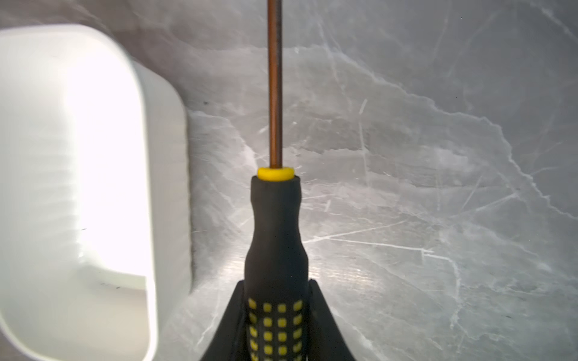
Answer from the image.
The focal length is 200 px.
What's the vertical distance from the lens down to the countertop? 0.180 m
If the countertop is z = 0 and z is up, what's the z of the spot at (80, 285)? 0.015 m
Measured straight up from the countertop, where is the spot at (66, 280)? 0.022 m
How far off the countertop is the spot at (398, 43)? 0.000 m
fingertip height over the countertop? 0.095 m
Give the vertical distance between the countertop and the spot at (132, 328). 0.032 m
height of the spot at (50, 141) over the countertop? 0.018 m
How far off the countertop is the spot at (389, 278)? 0.000 m
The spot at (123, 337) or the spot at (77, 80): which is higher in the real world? The spot at (123, 337)
